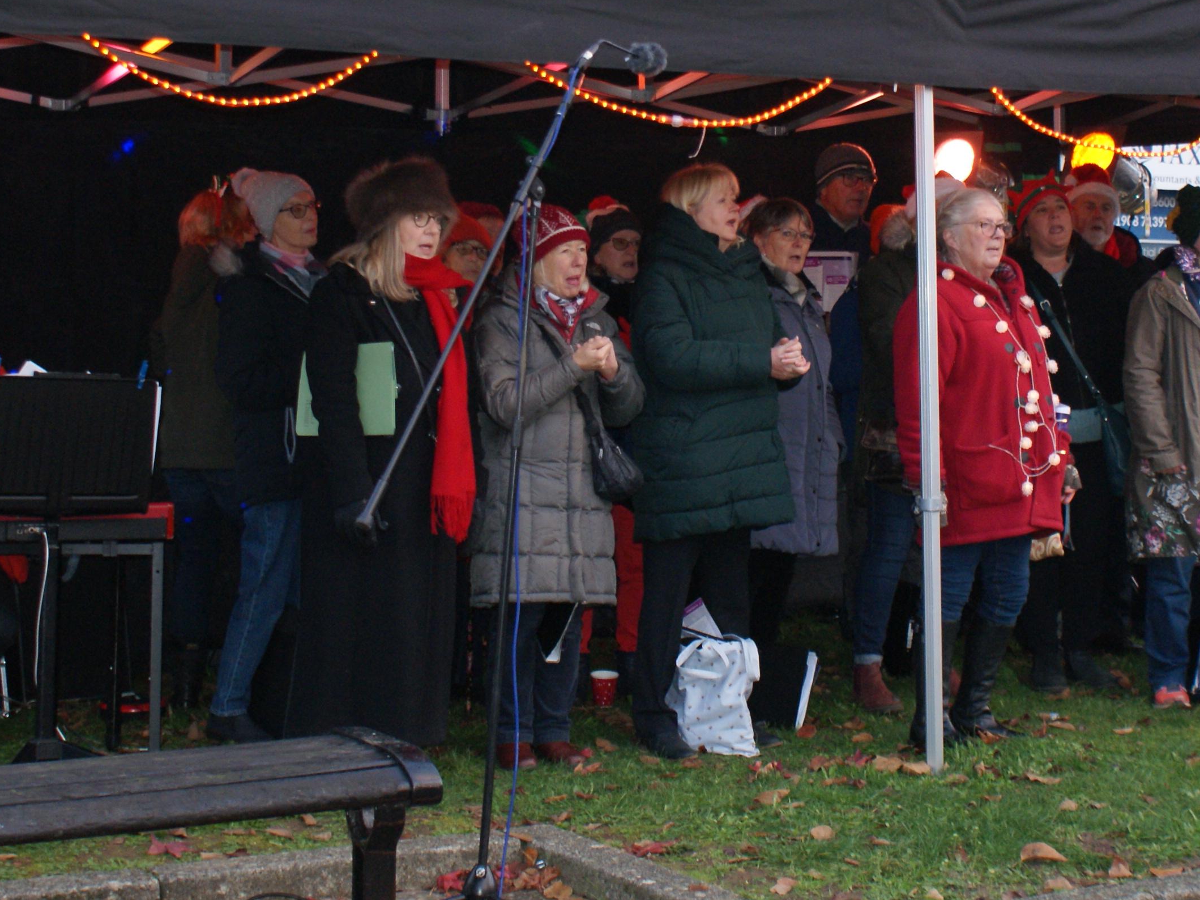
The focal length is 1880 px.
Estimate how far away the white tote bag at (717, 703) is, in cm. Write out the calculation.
Endpoints: (714, 638), (714, 753)
Actual size: about 35.2 cm
Size in the image = 753 - 638 = 115 px
Distance = focal length * actual size / size in the image = 1880 * 35.2 / 115 = 575.4 cm
